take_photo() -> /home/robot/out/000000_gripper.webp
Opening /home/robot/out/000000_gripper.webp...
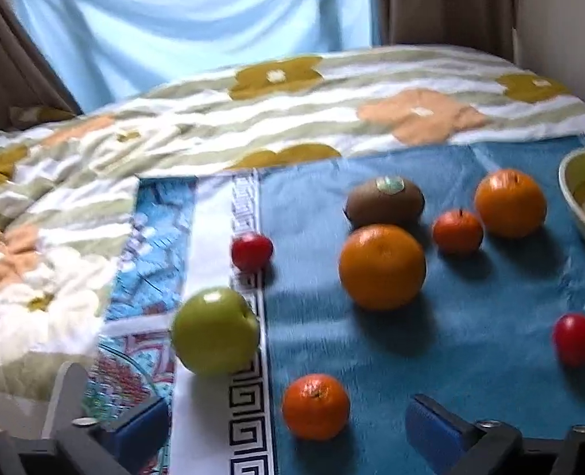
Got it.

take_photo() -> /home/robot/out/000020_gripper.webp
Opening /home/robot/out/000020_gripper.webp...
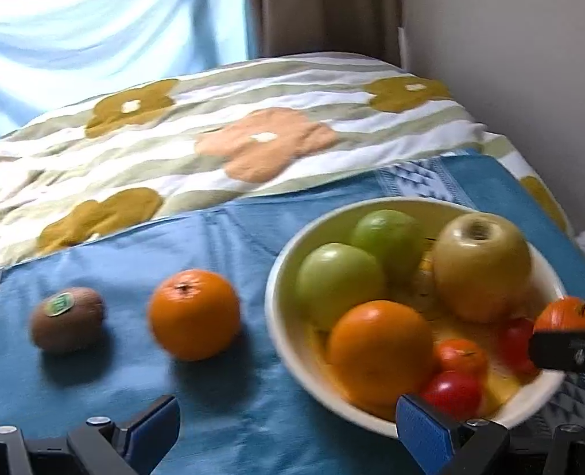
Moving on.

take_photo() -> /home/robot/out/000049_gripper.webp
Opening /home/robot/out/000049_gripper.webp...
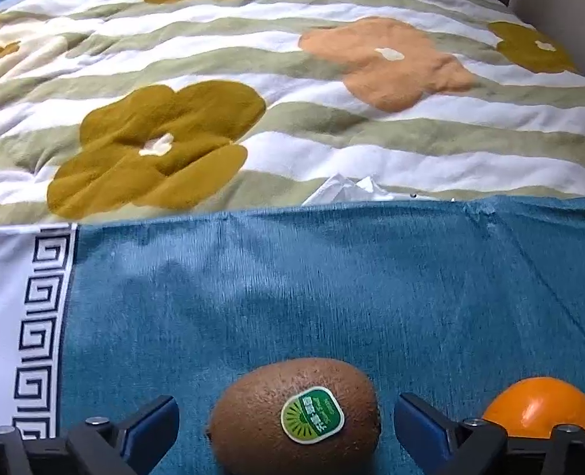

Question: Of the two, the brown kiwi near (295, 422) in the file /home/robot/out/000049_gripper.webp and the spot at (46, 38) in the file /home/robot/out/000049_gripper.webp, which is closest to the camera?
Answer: The brown kiwi near (295, 422) in the file /home/robot/out/000049_gripper.webp

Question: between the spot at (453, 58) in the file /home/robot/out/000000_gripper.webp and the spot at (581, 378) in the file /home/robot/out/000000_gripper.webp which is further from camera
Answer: The spot at (453, 58) in the file /home/robot/out/000000_gripper.webp

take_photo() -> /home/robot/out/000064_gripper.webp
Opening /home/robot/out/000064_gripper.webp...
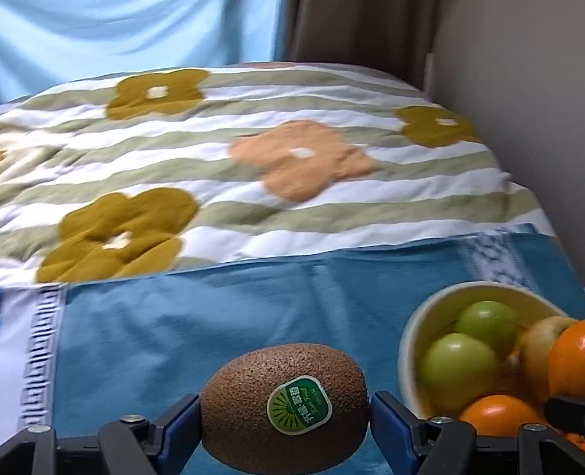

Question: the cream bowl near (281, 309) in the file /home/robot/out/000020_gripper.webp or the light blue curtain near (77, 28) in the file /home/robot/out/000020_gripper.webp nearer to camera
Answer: The cream bowl

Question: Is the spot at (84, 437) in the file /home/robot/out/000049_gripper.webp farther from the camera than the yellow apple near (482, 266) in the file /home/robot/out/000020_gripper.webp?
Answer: No

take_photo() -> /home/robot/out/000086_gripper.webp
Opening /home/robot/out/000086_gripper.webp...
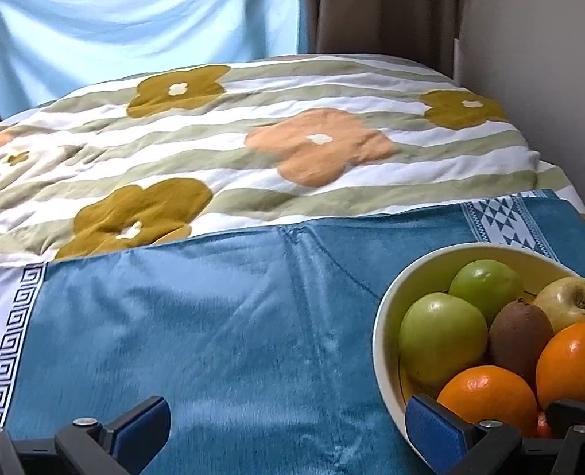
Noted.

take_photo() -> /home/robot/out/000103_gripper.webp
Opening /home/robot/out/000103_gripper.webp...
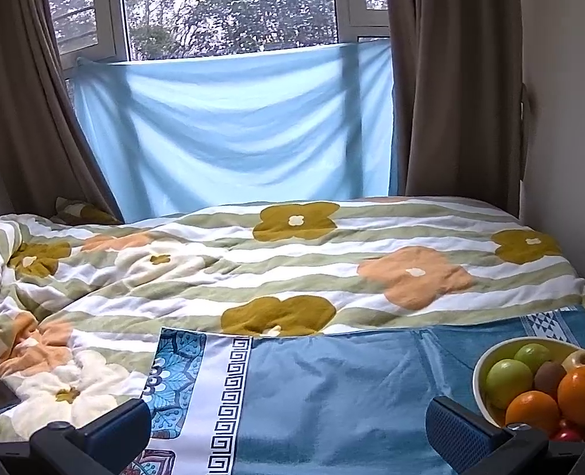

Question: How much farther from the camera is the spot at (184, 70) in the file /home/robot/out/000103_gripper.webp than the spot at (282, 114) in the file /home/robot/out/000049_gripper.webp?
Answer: 1.069 meters

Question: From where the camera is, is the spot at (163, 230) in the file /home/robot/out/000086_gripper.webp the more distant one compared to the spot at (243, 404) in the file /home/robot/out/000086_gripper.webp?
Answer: Yes

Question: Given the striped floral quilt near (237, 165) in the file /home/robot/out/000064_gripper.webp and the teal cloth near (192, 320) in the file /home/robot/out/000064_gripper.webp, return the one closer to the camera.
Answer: The teal cloth

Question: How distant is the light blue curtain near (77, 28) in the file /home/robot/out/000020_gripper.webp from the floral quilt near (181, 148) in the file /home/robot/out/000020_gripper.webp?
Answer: 0.887 meters

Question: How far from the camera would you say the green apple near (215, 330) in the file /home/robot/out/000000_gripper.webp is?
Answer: 0.244 meters

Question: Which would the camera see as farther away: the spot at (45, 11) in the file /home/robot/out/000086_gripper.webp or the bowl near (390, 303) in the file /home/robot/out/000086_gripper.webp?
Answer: The spot at (45, 11) in the file /home/robot/out/000086_gripper.webp

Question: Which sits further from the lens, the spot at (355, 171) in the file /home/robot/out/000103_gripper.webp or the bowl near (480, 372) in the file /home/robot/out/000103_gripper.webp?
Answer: The spot at (355, 171) in the file /home/robot/out/000103_gripper.webp

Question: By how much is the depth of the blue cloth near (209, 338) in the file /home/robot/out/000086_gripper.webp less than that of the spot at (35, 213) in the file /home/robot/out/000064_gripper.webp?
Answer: 0.440 meters

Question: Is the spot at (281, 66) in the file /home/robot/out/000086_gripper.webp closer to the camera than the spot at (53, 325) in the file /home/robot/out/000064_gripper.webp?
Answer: No

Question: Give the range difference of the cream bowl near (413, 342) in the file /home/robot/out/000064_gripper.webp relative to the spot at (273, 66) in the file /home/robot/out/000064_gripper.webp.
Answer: -0.926 meters

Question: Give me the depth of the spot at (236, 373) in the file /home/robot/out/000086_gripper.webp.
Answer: 0.271 meters

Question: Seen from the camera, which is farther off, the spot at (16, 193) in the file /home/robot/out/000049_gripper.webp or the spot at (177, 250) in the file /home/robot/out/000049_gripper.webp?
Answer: The spot at (16, 193) in the file /home/robot/out/000049_gripper.webp

